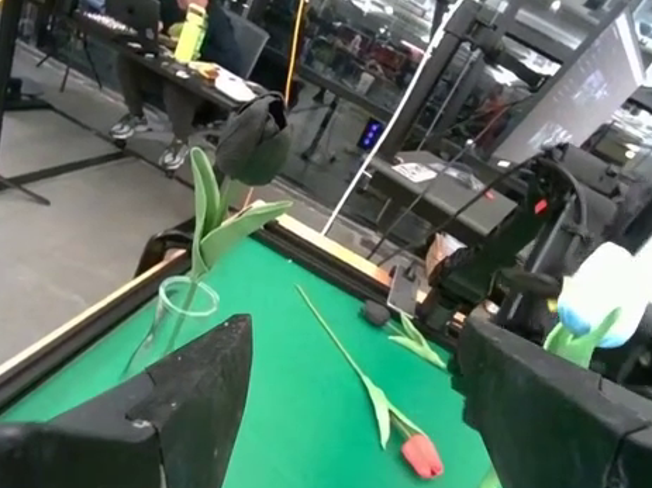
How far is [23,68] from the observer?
3184 millimetres

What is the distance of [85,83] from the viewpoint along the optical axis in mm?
3469

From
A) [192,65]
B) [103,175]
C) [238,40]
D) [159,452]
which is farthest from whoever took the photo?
[238,40]

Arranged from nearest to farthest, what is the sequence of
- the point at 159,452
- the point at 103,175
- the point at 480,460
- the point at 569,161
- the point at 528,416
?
1. the point at 159,452
2. the point at 528,416
3. the point at 569,161
4. the point at 480,460
5. the point at 103,175

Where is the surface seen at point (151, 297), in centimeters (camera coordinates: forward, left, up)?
(53.9, 21.0, -6.4)

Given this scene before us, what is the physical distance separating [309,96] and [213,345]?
12.320 feet

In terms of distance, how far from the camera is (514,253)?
0.611 meters

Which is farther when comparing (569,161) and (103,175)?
(103,175)

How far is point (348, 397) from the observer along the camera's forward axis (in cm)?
55.8

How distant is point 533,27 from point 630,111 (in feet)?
2.938

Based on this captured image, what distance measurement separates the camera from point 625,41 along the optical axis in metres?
0.971

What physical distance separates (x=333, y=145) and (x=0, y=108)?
2.336 meters

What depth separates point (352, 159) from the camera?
3.804m

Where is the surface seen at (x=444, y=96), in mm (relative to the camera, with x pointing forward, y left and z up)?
(3296, -846, 1061)

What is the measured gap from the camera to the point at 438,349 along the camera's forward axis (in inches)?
29.82

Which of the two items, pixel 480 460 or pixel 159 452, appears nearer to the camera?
pixel 159 452

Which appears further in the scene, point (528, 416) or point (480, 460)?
point (480, 460)

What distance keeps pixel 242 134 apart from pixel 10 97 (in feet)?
10.516

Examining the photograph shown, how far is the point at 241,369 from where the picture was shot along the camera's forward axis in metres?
0.094

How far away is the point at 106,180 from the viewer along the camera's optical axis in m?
2.456

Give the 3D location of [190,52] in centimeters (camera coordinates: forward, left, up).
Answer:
(215.8, 64.7, 91.4)

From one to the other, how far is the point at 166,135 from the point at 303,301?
2760 mm

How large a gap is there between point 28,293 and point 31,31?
290.4 centimetres
